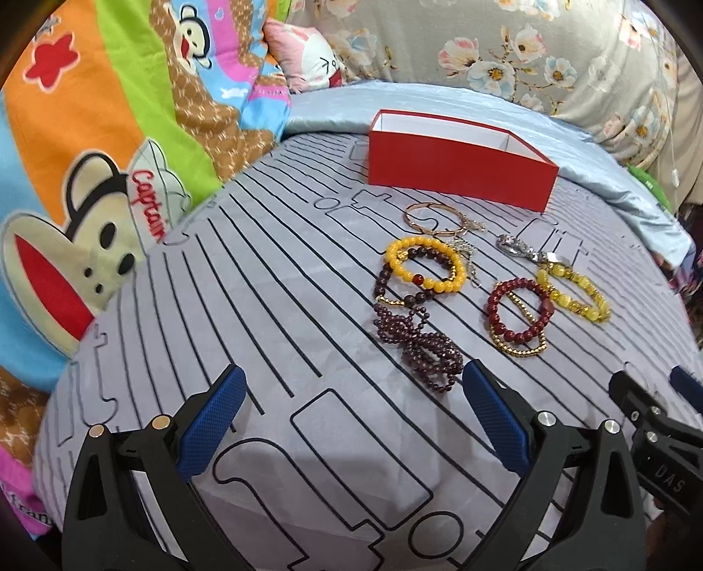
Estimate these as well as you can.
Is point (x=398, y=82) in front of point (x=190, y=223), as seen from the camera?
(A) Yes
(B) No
B
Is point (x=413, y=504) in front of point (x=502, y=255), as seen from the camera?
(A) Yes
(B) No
A
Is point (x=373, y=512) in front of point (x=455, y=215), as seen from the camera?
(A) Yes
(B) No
A
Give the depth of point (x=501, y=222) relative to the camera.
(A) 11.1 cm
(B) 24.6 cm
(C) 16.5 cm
B
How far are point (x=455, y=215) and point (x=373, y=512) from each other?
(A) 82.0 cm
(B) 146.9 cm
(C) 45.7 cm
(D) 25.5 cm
D
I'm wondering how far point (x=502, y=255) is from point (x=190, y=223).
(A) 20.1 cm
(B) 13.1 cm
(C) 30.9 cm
C
